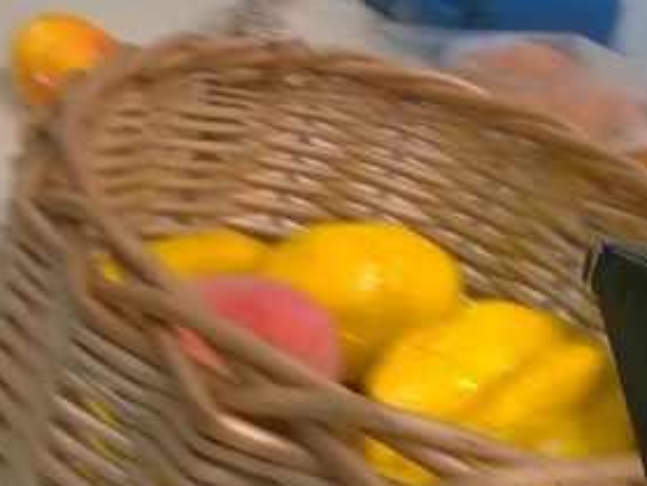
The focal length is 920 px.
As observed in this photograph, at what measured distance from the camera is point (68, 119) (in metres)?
0.197

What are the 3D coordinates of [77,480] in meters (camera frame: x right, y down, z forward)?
(-0.048, 0.047, 0.178)

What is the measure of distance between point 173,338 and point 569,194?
0.664ft

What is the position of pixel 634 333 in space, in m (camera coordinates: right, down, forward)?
(0.031, 0.009, 0.098)

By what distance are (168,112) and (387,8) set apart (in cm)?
63.6

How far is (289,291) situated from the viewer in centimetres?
25.6

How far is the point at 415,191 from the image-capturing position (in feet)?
1.104

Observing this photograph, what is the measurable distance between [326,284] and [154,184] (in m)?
0.063

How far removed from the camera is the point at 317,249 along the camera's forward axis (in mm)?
304

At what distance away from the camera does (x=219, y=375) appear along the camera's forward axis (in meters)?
0.151

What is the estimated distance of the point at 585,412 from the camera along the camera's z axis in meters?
0.277

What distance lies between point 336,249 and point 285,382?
159mm

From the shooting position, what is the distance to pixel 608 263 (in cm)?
10.3

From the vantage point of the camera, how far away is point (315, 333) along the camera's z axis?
0.808 ft

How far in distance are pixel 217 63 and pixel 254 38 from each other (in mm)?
16

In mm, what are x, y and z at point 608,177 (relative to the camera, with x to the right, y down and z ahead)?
(90, -21, 308)

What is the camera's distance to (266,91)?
0.306 meters

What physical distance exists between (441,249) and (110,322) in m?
0.180
